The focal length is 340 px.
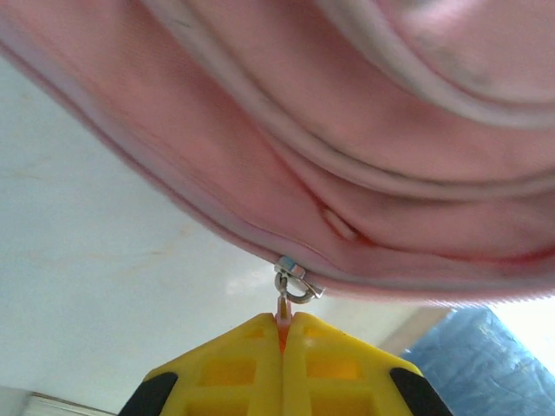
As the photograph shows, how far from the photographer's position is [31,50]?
0.092 m

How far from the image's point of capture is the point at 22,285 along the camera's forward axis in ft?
0.398

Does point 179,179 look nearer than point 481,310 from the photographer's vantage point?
Yes

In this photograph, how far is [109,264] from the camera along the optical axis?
125 millimetres

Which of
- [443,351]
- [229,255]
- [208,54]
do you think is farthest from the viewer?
[443,351]

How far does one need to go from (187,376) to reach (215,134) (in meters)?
0.070

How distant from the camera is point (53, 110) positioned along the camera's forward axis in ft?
0.342

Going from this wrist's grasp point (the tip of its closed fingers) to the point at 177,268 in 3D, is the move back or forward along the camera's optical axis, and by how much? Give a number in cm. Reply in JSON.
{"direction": "forward", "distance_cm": 3.7}

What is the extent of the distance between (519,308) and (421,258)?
112 millimetres

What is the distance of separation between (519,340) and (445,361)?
0.049 m

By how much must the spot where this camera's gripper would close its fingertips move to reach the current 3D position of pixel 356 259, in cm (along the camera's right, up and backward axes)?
(2.3, 1.9, -1.2)

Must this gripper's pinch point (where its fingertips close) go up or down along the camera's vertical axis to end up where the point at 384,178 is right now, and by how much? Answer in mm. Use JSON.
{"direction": "up", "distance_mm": 43}

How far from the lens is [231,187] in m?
0.109

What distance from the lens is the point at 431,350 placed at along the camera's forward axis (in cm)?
16.3

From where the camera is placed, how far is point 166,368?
0.065 m

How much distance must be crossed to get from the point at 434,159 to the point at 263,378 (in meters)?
0.077

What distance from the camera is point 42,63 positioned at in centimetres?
9.4

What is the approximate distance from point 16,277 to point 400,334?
165mm

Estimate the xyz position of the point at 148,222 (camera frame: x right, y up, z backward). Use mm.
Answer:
(-47, -5, -123)

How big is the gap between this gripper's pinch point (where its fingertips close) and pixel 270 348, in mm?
22

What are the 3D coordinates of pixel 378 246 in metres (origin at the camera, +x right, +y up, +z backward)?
(0.032, -0.012, -0.107)

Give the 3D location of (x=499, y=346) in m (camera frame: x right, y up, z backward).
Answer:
(0.116, -0.073, -0.177)

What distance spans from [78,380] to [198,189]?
0.102 meters

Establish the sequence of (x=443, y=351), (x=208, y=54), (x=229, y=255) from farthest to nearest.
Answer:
(x=443, y=351), (x=229, y=255), (x=208, y=54)

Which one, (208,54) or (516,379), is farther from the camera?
(516,379)

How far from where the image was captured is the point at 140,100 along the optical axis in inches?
3.97
